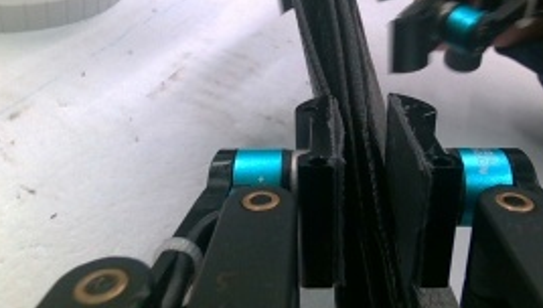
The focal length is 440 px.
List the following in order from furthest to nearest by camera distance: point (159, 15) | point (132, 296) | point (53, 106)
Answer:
point (159, 15), point (53, 106), point (132, 296)

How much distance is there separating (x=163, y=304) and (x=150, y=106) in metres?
0.169

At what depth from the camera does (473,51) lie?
150 mm

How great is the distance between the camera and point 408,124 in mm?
93

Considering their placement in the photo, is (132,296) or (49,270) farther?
(49,270)

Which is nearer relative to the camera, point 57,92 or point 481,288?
point 481,288

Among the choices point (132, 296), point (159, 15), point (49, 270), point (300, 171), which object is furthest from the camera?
point (159, 15)

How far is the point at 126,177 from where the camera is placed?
18.8 cm

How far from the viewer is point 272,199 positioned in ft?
0.251

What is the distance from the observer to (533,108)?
0.336m

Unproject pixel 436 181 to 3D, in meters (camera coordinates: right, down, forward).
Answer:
(0.030, 0.005, 0.077)

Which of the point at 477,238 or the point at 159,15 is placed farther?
the point at 159,15

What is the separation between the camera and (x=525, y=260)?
0.058 metres

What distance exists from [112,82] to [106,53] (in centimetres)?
2.3

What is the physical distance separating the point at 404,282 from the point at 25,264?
12.4cm

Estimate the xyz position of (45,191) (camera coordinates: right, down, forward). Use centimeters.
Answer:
(-8.3, 1.4, 17.4)

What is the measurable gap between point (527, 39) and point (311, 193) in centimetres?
23.0

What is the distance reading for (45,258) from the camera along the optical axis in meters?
0.156

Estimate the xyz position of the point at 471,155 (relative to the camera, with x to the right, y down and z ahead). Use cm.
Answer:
(4.0, 0.0, 8.5)

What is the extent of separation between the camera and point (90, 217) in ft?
0.561

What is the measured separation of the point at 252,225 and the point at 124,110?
0.528ft

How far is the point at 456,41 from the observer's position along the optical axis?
0.490 ft

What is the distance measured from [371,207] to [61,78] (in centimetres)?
17.5
